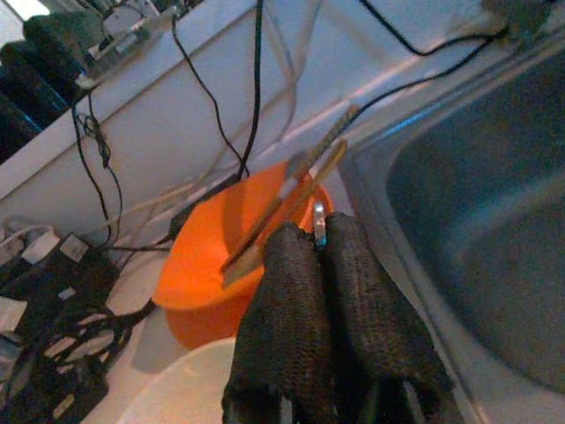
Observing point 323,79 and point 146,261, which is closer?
point 323,79

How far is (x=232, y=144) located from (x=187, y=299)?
24.0 centimetres

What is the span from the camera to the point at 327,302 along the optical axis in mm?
70

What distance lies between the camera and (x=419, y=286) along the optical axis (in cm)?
26.5

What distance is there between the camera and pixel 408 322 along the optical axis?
0.06m

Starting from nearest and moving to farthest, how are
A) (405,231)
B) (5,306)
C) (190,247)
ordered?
(405,231)
(190,247)
(5,306)

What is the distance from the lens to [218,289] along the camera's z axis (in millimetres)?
364

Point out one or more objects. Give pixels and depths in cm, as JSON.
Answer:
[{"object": "white bowl", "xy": [184, 389], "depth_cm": 23.3}, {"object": "orange bowl", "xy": [212, 257], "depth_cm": 40.0}]

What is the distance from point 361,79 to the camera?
1.534 ft

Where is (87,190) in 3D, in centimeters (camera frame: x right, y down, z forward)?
(-30.1, -4.1, 53.7)

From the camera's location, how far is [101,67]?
39.3 cm

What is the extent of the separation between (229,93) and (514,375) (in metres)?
0.41

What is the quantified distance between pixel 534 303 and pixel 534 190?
0.15 meters

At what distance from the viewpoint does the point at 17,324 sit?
1.605 feet

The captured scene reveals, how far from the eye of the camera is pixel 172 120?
0.47 meters

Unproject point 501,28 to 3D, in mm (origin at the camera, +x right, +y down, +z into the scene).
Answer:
(263, -229, 423)

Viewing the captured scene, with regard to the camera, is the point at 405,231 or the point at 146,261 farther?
the point at 146,261

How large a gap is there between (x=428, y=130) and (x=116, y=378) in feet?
1.48
